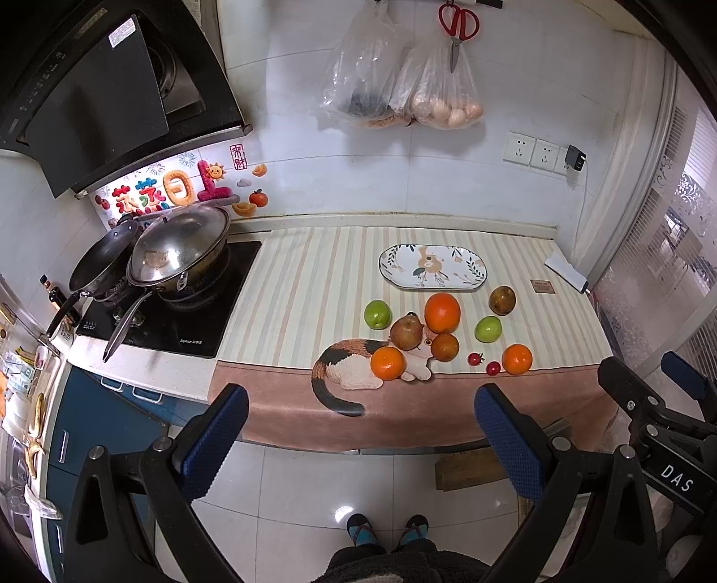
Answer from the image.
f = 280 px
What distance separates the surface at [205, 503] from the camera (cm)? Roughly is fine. ~90 cm.
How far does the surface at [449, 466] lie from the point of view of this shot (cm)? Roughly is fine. ~87 cm.
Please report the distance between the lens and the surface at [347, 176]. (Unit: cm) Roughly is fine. ~69 cm.
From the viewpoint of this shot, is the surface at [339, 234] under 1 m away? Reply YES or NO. YES.
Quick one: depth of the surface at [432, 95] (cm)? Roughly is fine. ~44 cm.
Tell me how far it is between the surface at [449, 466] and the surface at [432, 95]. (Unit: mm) ~1147 mm.
